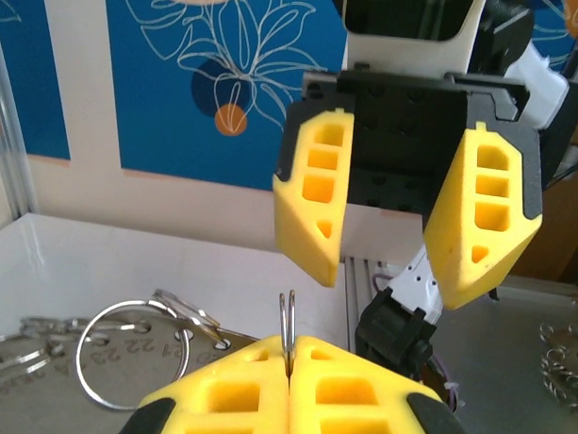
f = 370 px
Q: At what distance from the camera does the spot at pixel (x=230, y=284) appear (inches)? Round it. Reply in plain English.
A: The spot at pixel (x=230, y=284) is at a depth of 27 inches.
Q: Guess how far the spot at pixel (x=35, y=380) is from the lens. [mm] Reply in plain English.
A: In this image, the depth of the spot at pixel (x=35, y=380) is roughly 443 millimeters.
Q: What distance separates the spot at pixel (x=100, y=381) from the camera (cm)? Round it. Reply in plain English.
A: In camera coordinates, the spot at pixel (x=100, y=381) has a depth of 45 centimeters.
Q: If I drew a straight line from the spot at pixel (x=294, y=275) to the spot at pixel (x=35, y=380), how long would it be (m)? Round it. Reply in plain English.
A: As the crow flies, the spot at pixel (x=294, y=275) to the spot at pixel (x=35, y=380) is 0.44 meters.
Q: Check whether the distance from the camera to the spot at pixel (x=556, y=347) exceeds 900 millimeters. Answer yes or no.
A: no
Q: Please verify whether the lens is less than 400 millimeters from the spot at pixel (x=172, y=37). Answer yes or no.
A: no
